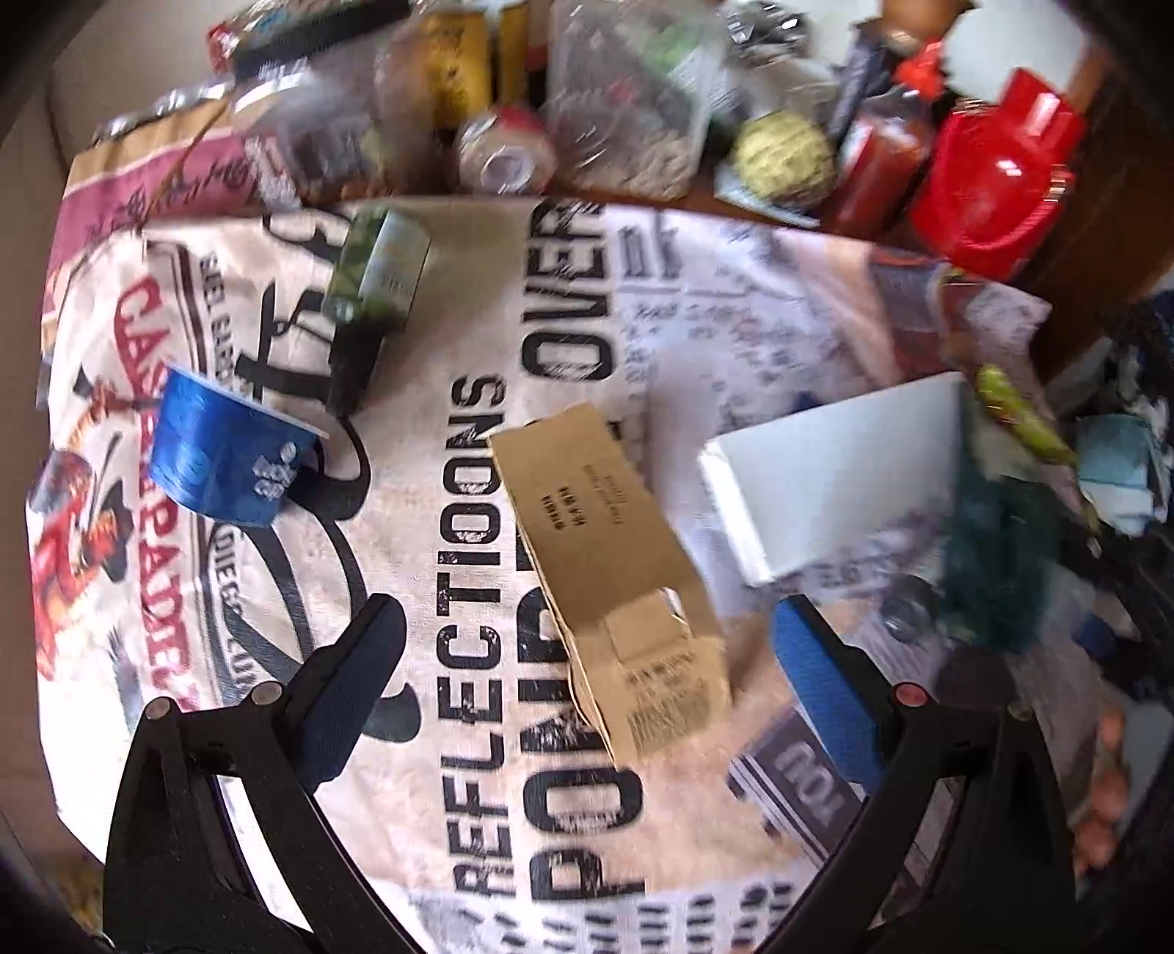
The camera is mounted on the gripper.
1. Ignore everything else; how wide is the brown carton at column 608, row 579?
3.9 cm
2. Measure how far the white box at column 837, row 470 and the brown carton at column 608, row 579 are from each other.
9.0 cm
3. What distance is the counter at column 469, row 843 from the camera at?
11.4 cm
4. Which one is more distant from the lens: the brown carton at column 608, row 579 or the small green bottle at column 378, row 267?
the small green bottle
5. Which is closer to the camera if you compare the blue cup at column 219, row 461 and the white box at column 837, row 470?
the blue cup
